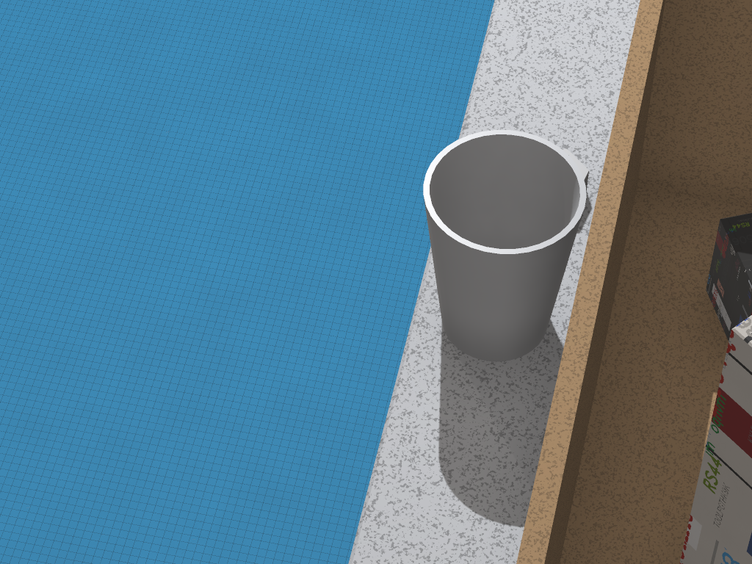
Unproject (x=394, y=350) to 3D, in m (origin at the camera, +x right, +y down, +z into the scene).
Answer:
(0.019, 0.071, 2.237)

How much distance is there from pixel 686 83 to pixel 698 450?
18.5cm

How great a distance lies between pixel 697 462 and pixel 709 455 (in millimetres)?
148

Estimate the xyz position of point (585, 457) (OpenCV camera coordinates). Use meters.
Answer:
(0.102, 0.085, 1.057)

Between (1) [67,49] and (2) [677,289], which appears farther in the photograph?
(1) [67,49]

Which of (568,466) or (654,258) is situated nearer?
(568,466)

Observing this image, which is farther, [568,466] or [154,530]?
[154,530]

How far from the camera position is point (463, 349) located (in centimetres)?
109.7

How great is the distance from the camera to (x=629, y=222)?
114.7 centimetres

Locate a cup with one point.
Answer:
(501, 212)

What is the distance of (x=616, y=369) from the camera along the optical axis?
3.576ft

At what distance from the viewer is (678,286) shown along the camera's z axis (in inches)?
44.19

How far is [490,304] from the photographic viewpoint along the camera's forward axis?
1.049 m

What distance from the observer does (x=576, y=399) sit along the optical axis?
2.871 feet

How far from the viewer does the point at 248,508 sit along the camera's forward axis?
2.119 m

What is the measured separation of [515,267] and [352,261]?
1.293 m

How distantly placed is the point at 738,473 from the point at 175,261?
1.460 m

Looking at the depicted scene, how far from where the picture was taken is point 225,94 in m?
2.457
